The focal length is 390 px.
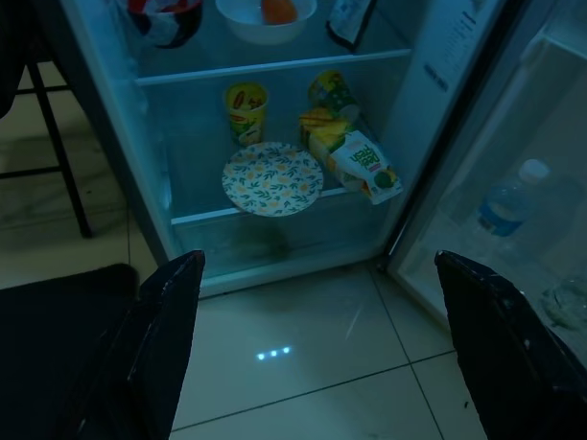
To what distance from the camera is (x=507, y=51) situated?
375 millimetres

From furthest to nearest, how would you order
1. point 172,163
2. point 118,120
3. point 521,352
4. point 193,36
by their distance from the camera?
1. point 172,163
2. point 193,36
3. point 118,120
4. point 521,352

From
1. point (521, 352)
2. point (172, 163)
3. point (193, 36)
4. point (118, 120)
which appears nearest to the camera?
point (521, 352)

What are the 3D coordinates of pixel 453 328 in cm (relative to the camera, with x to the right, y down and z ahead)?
(4.3, 2.9, 10.3)

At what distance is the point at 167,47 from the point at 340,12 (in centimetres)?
21.6

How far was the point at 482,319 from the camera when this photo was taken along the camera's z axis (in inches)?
3.31

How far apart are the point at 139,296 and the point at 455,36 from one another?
1.548 feet

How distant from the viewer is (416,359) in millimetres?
696

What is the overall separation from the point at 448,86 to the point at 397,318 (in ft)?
1.48

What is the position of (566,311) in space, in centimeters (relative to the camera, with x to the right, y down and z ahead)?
(29.3, 9.8, 40.8)

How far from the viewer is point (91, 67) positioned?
0.31m

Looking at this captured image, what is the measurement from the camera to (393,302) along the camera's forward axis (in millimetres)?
763

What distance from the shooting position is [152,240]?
1.739ft

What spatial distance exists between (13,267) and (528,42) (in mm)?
981

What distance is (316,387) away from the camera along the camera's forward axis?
66.3 cm

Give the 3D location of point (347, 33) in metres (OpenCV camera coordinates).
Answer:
(0.067, -0.234, 0.474)

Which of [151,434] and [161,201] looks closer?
[151,434]

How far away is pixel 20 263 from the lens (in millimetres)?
818

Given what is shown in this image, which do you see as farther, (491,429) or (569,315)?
(569,315)

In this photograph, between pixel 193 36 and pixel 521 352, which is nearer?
pixel 521 352

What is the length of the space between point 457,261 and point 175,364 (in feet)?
0.24

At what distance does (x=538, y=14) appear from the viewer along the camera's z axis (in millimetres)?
339

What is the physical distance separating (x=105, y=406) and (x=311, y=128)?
1.772ft
